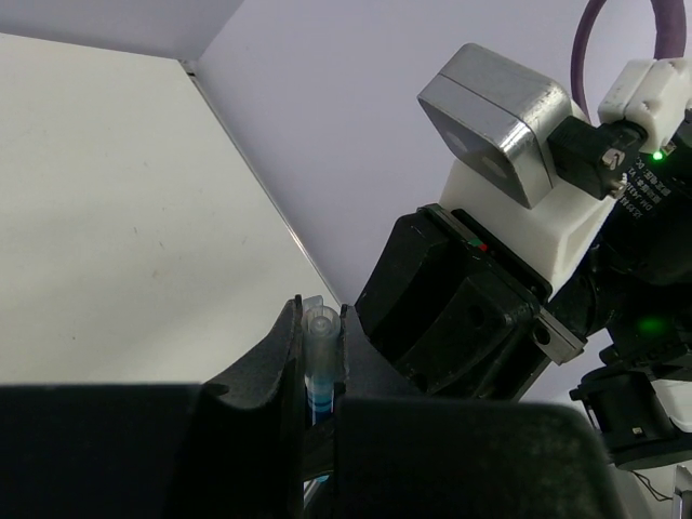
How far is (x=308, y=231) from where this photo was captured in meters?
0.84

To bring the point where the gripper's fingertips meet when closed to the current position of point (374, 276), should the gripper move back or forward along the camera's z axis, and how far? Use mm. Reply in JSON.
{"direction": "forward", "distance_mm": 22}

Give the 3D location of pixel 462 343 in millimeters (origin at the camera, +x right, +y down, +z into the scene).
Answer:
(39, 27, 141)

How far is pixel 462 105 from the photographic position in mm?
123

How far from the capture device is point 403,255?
0.16 metres

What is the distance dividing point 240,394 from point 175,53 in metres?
0.87

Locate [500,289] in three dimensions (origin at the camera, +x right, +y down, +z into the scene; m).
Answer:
(0.051, 0.009, 0.138)

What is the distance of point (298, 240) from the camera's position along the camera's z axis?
0.81 m

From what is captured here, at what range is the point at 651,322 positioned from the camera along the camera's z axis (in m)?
0.21

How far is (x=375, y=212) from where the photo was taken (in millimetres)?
777

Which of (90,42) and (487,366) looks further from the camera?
(90,42)

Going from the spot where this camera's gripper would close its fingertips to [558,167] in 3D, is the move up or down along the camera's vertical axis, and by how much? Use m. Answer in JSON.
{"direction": "up", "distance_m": 0.046}

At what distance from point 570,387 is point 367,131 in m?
0.56

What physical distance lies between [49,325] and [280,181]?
0.50 meters

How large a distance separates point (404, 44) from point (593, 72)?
11.00 inches

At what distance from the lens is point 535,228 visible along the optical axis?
14.1 centimetres

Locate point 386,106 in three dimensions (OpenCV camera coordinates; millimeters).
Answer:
(71, -263, 713)

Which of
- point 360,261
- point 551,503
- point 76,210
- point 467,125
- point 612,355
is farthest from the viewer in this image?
point 360,261

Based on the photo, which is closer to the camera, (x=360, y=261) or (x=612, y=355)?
(x=612, y=355)

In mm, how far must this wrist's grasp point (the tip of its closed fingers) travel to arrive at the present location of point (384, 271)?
31

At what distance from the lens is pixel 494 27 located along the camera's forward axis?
61.9 centimetres

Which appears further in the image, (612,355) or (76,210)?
(76,210)

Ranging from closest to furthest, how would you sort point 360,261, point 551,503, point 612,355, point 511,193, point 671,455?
point 551,503 → point 511,193 → point 612,355 → point 671,455 → point 360,261

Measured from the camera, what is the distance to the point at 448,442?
1.25 inches

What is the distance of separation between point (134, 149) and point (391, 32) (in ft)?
1.43

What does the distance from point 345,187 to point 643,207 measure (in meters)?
0.64

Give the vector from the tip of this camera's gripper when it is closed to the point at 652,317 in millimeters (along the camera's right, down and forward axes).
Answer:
(164, 11, 66)
